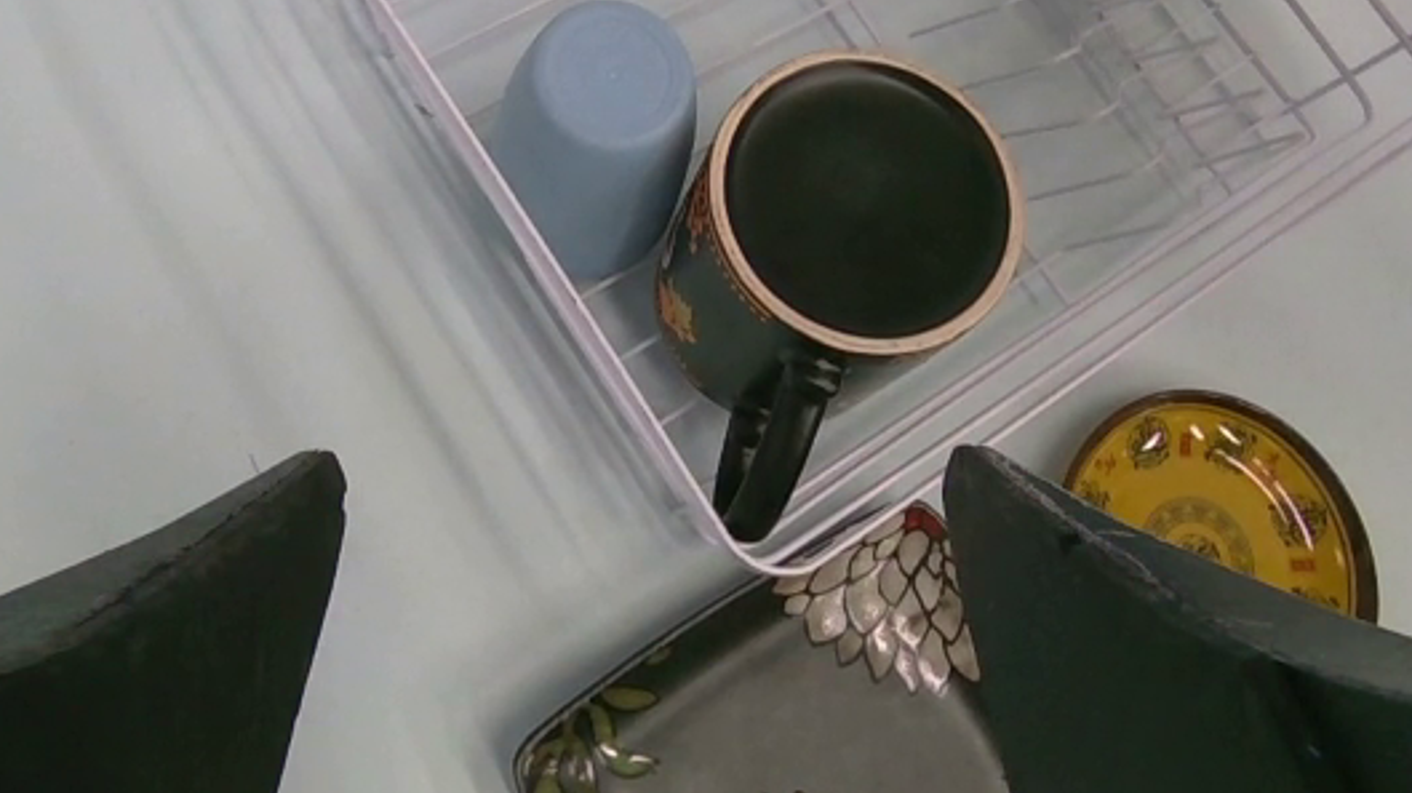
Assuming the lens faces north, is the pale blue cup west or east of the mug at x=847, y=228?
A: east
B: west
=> B: west
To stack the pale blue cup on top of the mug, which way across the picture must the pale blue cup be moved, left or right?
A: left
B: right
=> B: right
